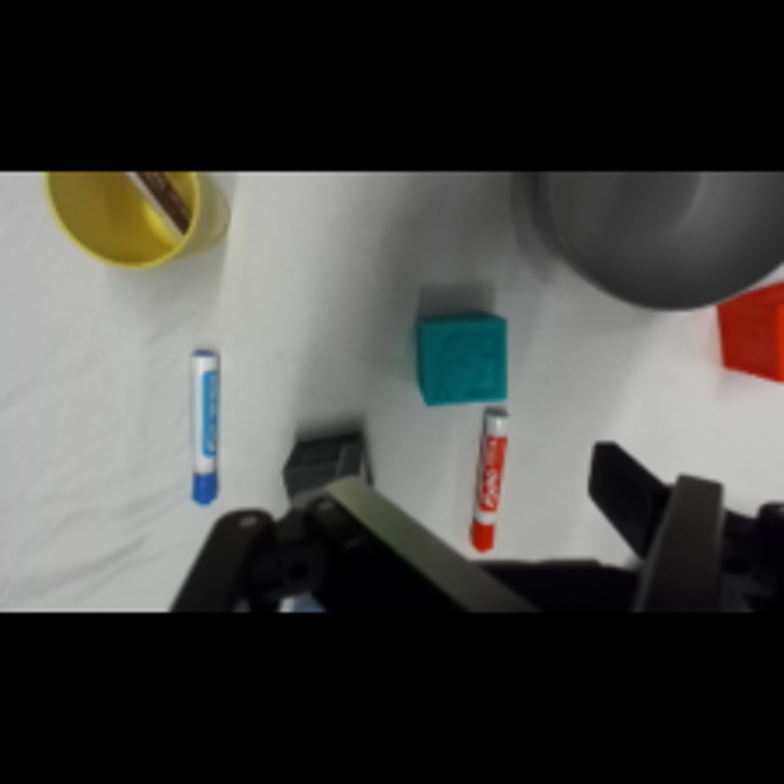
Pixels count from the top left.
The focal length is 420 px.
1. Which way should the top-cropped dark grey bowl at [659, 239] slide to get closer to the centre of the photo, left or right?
left
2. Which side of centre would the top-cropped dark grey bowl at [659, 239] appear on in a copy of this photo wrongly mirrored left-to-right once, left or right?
left
